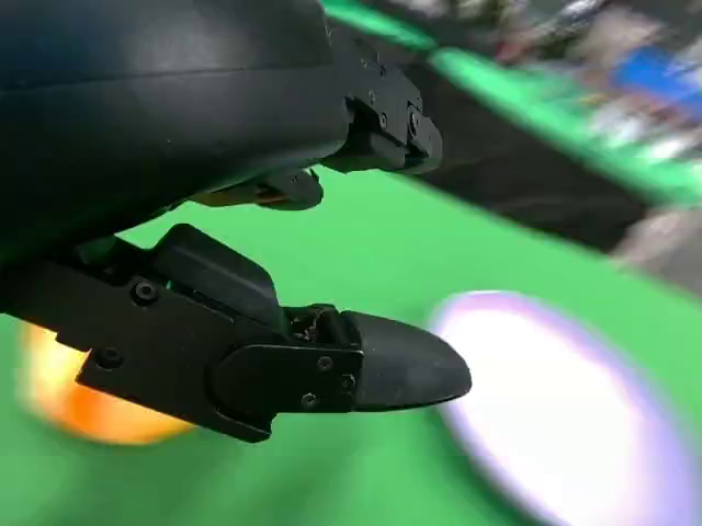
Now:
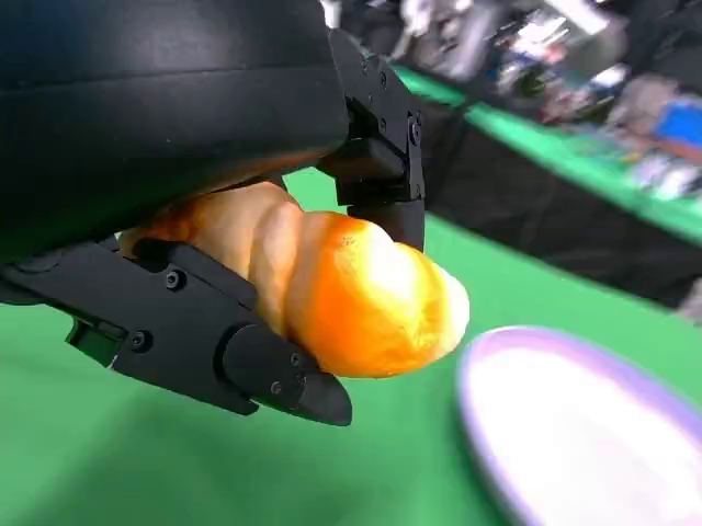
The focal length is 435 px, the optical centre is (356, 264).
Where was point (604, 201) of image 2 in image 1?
[560, 150]
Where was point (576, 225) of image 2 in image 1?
[533, 172]
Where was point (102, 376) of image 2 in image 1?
hidden
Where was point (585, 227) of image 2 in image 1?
[540, 175]
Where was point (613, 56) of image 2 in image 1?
out of view
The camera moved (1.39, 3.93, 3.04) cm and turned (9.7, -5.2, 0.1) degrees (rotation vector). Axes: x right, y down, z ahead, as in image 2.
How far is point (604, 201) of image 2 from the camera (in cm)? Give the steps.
Same point in image 1: (560, 150)
Lens distortion: small
Without the rotation = (560, 150) rotated by (-9.7, 5.2, -0.1) degrees = (603, 222)
Parallax in y = 222 − 201 = 21 px
Pixels from centre = 222 − 264 = -42 px
Depth = (focal length × move down − pixels from centre × move ahead) / parallax = (435 × 3.93 − (-42) × 3.04) / 21 = (1709.55 − (-127.68)) / 21 = 1837.23 / 21 = 87.5 cm
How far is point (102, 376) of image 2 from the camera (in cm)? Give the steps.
Same point in image 1: hidden, so can't triangulate
Estimated depth ≈ 19.3 cm
